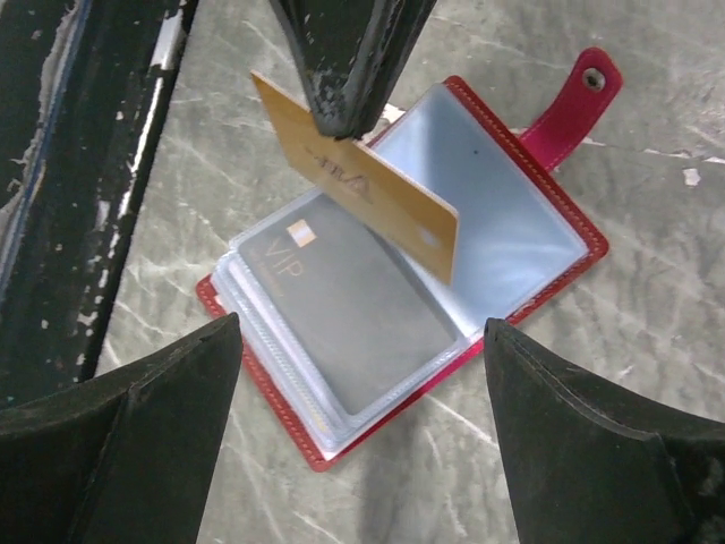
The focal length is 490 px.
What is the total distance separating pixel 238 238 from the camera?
0.211 m

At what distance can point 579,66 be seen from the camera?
0.188m

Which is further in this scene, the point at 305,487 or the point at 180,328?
the point at 180,328

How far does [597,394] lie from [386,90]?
0.093 metres

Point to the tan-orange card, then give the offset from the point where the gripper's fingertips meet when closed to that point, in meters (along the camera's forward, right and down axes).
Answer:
(365, 187), offset (0.009, 0.002, -0.045)

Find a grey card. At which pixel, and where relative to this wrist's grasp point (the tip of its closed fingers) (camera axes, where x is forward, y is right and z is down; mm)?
(348, 300), offset (53, -5, -6)

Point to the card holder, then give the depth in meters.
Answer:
(523, 227), 0.195 meters

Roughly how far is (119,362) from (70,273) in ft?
0.185

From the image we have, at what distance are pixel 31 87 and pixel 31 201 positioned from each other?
6.5 cm

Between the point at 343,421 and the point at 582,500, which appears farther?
the point at 343,421

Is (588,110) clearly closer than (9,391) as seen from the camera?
Yes

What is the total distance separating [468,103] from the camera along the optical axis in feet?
0.713

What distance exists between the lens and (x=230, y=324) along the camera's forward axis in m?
0.142

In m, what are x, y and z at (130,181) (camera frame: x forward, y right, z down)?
(0.263, -0.123, -0.048)

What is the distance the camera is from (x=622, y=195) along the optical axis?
0.676 ft

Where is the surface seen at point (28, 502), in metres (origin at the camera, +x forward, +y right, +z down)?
(0.062, -0.041, 0.029)

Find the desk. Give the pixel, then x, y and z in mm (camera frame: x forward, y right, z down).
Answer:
(705,340), at (192, 138, 28)

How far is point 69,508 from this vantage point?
0.228ft

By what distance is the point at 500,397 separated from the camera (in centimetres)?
12.6

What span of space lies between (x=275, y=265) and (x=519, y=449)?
128mm

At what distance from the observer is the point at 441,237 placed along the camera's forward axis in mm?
147
